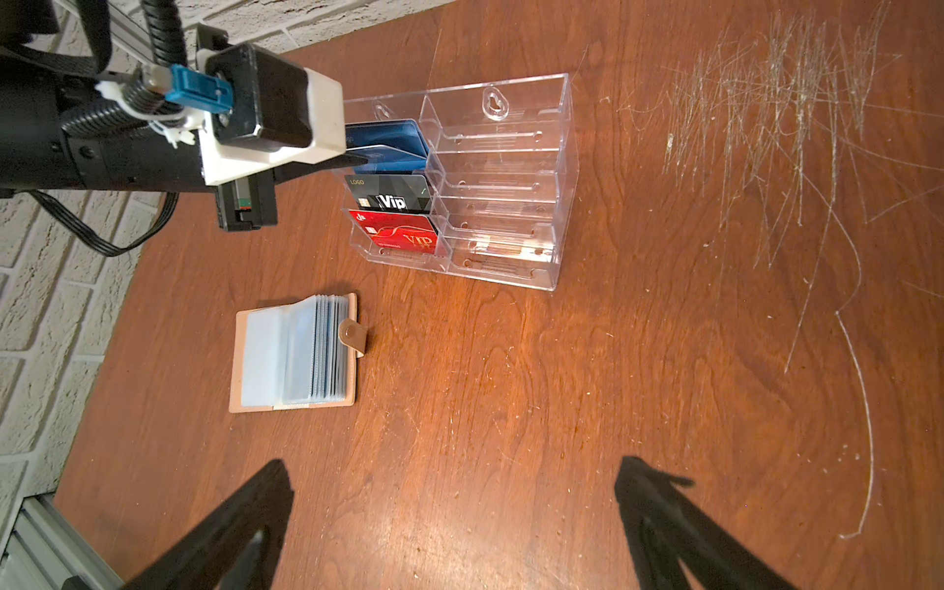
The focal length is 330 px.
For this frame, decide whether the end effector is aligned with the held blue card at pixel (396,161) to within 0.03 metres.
no

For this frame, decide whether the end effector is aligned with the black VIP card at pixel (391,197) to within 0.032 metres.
no

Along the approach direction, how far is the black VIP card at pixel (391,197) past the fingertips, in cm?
21.7 centimetres

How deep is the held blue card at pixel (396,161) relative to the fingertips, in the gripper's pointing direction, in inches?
8.1 inches

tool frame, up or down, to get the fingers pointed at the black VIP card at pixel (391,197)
up

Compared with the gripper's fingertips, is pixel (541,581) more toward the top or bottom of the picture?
bottom

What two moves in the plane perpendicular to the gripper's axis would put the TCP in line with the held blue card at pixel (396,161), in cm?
left by 4.8 centimetres, then up by 5.6 centimetres

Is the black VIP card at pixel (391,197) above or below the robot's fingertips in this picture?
above

